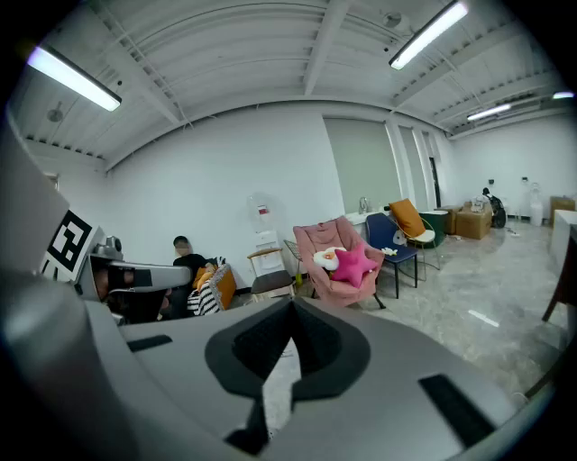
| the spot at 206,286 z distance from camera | 1.13 m |
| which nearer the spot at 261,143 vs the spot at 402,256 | the spot at 402,256 |
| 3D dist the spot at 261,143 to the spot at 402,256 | 2.16 m |
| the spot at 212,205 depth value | 1.65 m |
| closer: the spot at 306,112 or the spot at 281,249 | the spot at 281,249 |
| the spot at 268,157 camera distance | 1.70 m |
